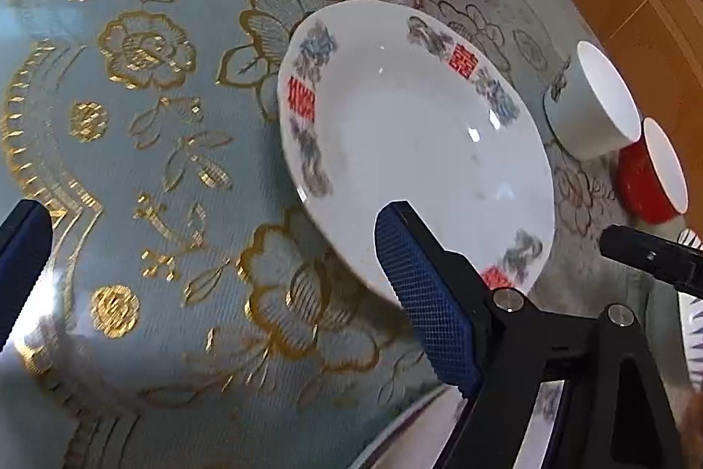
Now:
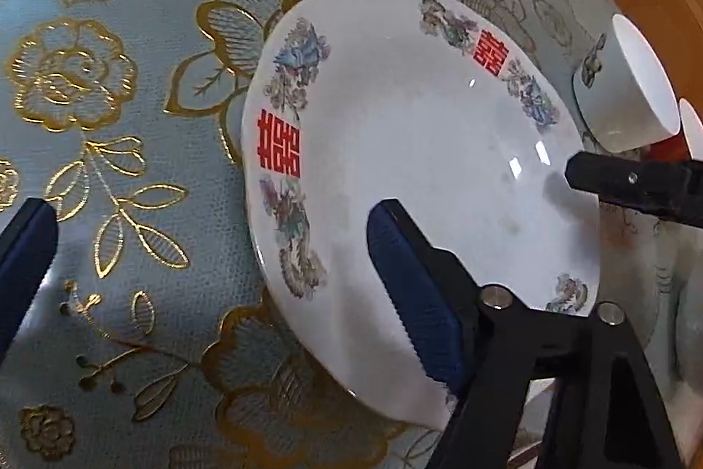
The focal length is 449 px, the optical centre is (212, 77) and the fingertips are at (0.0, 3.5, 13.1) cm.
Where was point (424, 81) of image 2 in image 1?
[410, 78]
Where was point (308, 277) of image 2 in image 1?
[321, 185]
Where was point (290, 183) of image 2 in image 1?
[308, 125]
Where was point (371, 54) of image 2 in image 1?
[369, 54]
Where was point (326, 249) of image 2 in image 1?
[332, 175]
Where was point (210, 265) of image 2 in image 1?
[247, 190]
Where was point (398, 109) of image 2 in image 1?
[388, 97]
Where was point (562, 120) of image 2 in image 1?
[521, 116]
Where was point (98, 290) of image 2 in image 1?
[164, 200]
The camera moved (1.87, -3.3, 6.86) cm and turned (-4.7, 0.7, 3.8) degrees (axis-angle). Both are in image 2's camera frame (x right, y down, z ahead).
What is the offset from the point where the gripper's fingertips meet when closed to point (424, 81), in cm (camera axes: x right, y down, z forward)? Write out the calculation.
Same point in image 1: (410, 78)
Lens distortion: significant, but it mostly cancels in the depth
With the camera's turn undone = (410, 78) rotated by (4.7, -0.7, -3.8) degrees = (403, 28)
Disparity in y = 28 − 81 = -53 px
Pixels from centre = 28 − 77 = -49 px
Depth = (focal length × move down − pixels from centre × move ahead) / disparity = (449 × (-3.3) − (-49) × 6.86) / (-53) = (-1481.7 − (-336.14)) / (-53) = -1145.56 / (-53) = 21.6 cm
Right of the camera ≈ 11.2 cm
Down from the camera ≈ 0.2 cm
From the fingertips = (right, down, depth) − fingertips = (11.2, 0.2, 21.6) − (0.0, 3.5, 13.1) = (11.2, -3.3, 8.5) cm
If I closed now, would that point be between the fingertips? no
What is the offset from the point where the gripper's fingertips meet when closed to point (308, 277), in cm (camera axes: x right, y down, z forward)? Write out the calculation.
Same point in image 1: (321, 185)
Lens distortion: too large to triangulate
Depth by eye ≈ 13.1 cm
Right of the camera ≈ 3.1 cm
Down from the camera ≈ 6.4 cm
From the fingertips = (right, down, depth) − fingertips = (3.1, 6.4, 13.1) − (0.0, 3.5, 13.1) = (3.1, 2.9, 0.0) cm
If I closed now, would that point be between the fingertips? no
